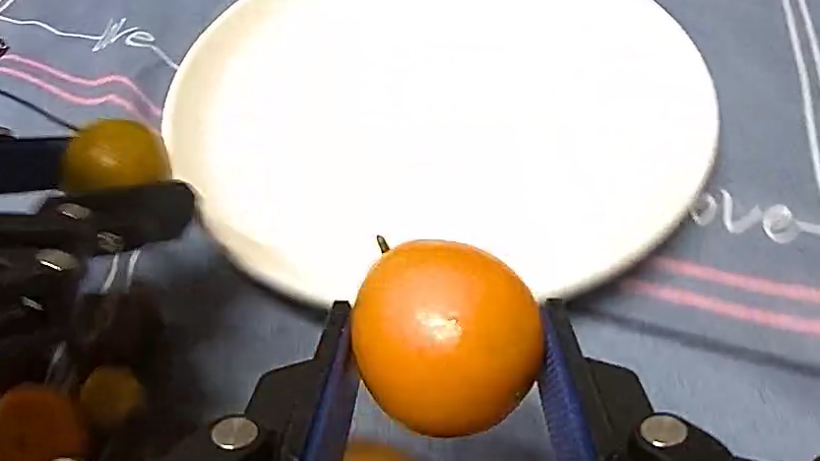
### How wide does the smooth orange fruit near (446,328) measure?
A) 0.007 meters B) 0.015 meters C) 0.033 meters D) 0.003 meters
C) 0.033 meters

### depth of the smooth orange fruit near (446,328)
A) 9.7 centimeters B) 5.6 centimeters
A) 9.7 centimeters

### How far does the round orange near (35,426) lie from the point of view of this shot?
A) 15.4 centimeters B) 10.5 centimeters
A) 15.4 centimeters

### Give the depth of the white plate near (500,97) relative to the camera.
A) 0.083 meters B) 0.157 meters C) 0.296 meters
C) 0.296 meters

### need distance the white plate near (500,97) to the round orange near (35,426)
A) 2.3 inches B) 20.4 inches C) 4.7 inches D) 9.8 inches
D) 9.8 inches

